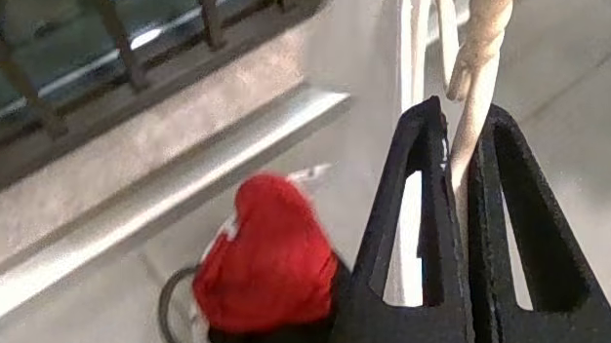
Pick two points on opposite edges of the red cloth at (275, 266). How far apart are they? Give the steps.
Real span ≈ 17.9 cm
Edge pixels: (242, 333), (308, 201)
Span in the image = √((308 - 242)² + (333 - 201)²) = 148 px
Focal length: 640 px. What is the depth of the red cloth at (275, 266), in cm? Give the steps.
Distance from the camera = focal length · real span / span in the image = 640 · 17.9 / 148 = 77.4 cm
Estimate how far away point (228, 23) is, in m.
0.976
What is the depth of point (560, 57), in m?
1.328
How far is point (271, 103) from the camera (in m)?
0.994
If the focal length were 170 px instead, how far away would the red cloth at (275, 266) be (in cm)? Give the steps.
Distance from the camera = focal length · real span / span in the image = 170 · 17.9 / 148 = 20.6 cm
